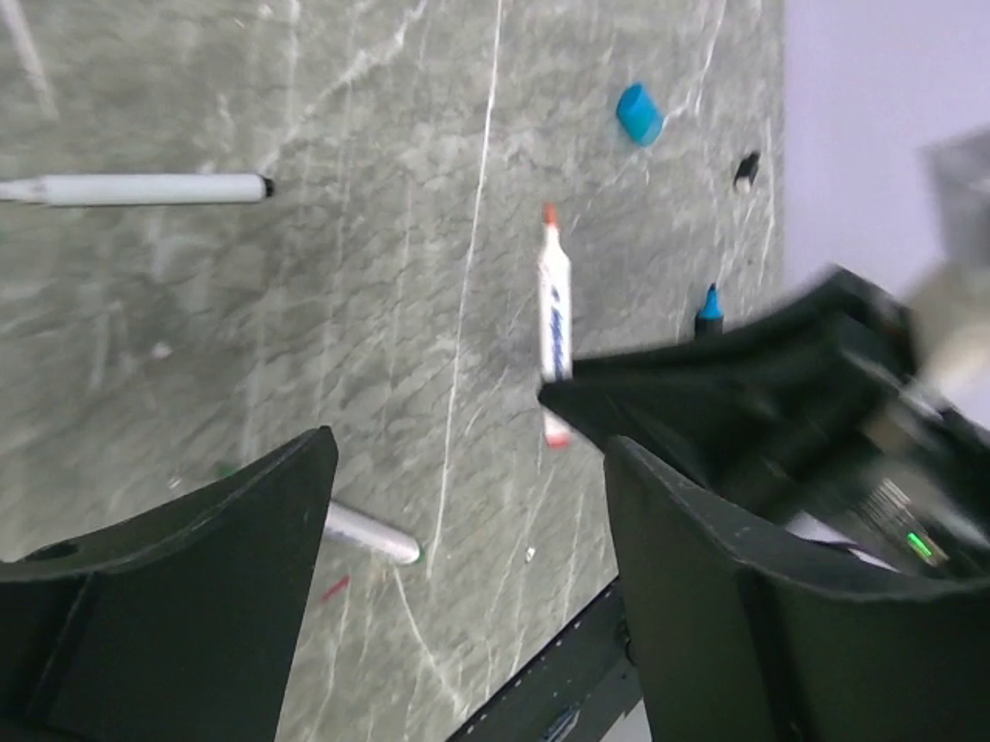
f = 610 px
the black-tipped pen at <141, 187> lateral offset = 4.3 inches left.
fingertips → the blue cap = 12.3 inches.
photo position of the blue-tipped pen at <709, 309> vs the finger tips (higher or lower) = Higher.
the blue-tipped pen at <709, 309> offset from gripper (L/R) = 6.9 inches right.
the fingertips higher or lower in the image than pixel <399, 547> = Higher.
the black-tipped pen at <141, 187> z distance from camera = 7.6 inches.
